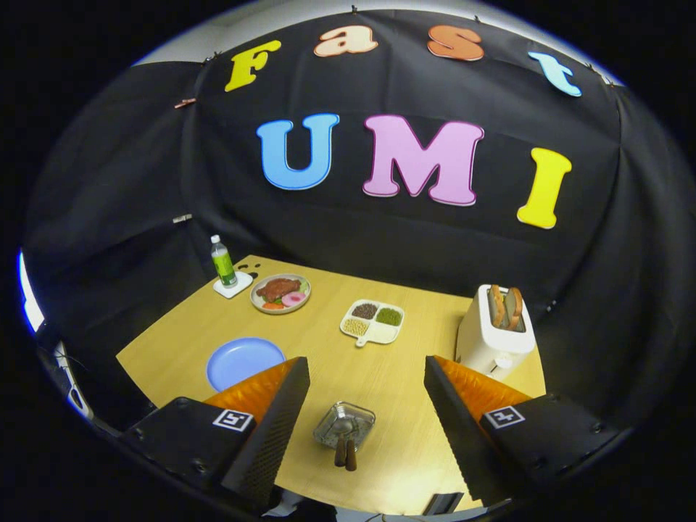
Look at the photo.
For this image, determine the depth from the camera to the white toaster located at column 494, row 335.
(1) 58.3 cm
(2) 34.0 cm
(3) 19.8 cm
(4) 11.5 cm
(2) 34.0 cm
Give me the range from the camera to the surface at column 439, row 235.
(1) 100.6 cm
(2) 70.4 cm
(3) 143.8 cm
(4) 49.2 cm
(2) 70.4 cm
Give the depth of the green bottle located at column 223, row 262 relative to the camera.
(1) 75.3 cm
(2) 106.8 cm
(1) 75.3 cm
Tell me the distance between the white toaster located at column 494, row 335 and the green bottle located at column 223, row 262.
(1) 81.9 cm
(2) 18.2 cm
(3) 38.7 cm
(1) 81.9 cm
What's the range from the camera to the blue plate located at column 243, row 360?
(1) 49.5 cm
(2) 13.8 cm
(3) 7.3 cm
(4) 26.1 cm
(1) 49.5 cm
